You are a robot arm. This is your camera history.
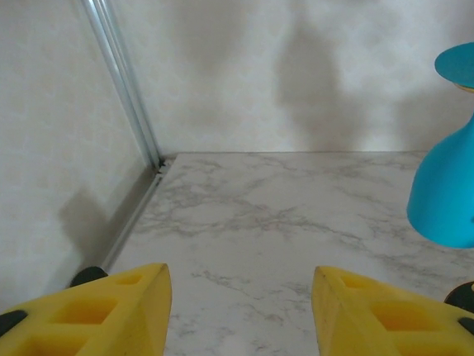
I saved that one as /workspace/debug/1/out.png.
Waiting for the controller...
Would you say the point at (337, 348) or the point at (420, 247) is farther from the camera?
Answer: the point at (420, 247)
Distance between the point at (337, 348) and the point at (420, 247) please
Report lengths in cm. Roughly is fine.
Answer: approximately 48 cm
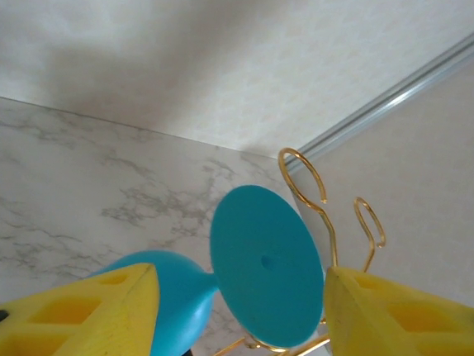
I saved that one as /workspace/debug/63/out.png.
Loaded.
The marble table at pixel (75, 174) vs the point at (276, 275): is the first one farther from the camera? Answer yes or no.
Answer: yes
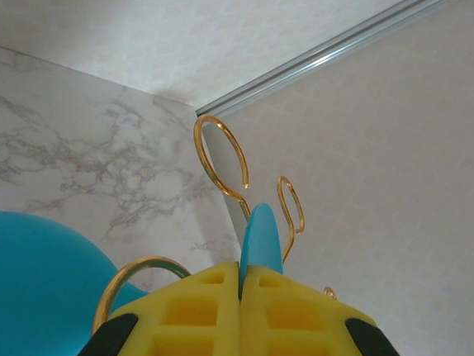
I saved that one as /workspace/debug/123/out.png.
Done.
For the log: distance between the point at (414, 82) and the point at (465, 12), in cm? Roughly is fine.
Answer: approximately 16 cm
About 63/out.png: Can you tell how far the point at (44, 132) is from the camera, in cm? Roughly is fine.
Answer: approximately 45 cm
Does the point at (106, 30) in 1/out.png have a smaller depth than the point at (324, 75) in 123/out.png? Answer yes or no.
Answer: yes
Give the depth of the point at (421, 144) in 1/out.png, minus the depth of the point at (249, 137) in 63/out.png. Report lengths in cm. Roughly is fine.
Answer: -12 cm
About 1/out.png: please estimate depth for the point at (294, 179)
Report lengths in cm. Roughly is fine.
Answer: approximately 64 cm
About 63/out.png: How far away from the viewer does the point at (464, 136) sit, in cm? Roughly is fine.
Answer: approximately 69 cm
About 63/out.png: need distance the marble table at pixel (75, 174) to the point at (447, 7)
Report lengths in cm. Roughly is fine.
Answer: approximately 67 cm
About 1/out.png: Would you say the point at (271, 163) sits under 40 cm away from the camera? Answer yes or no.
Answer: no
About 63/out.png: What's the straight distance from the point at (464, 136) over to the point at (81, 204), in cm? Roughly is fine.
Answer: approximately 76 cm
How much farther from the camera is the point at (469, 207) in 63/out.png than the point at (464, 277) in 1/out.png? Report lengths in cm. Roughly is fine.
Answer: 25 cm
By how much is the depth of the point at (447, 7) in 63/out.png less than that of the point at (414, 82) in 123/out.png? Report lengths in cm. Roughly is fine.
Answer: 13 cm
